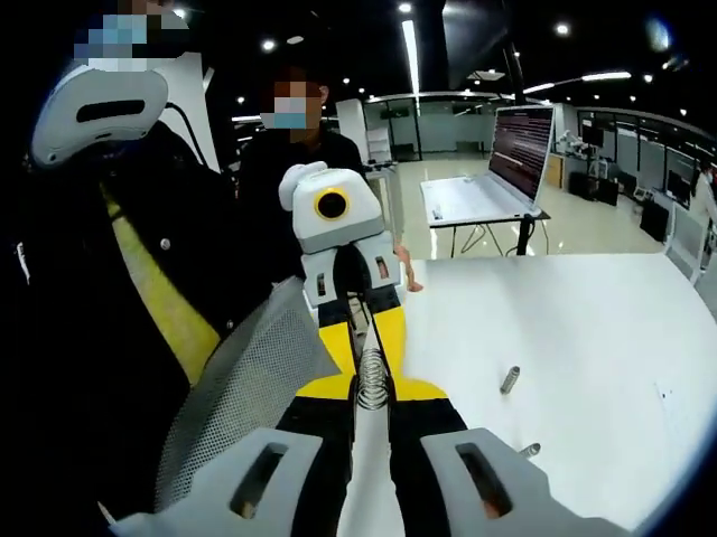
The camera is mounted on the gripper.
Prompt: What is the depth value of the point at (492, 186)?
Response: 0.58 metres

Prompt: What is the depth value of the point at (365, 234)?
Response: 0.21 metres

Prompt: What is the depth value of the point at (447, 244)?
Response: 2.25 metres

